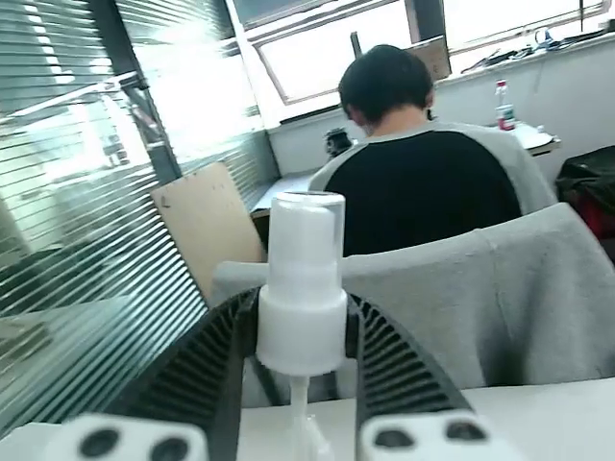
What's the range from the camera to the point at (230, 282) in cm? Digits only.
58.3
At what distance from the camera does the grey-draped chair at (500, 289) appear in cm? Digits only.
52.1
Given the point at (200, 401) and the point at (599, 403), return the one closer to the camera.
point at (200, 401)
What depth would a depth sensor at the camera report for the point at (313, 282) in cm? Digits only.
11.7
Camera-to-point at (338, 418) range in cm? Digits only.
55.8
